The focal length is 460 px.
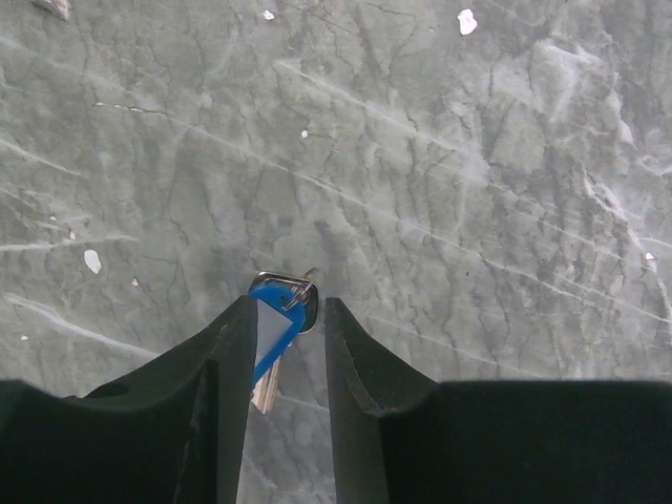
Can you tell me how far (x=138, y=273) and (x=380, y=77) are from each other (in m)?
0.102

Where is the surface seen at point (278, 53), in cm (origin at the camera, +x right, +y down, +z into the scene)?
(-1.8, -6.1, 13.9)

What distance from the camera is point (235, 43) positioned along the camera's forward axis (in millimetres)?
136

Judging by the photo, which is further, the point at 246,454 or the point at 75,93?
the point at 246,454

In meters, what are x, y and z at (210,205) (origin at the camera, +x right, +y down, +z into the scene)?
(-0.041, -0.015, 0.147)

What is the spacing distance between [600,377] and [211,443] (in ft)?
0.535

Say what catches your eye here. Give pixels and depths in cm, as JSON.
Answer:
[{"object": "blue key", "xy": [277, 313], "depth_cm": 15.5}]

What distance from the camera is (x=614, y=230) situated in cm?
16.6

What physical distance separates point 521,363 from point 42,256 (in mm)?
174

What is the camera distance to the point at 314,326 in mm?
161

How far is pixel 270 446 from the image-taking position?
0.171 metres

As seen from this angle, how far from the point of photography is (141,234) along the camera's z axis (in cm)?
14.7

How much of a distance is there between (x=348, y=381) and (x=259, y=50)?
105mm

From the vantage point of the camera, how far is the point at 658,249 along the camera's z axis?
0.169m

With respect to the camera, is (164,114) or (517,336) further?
(517,336)

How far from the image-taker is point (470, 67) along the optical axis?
0.481 ft

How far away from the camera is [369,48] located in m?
0.141
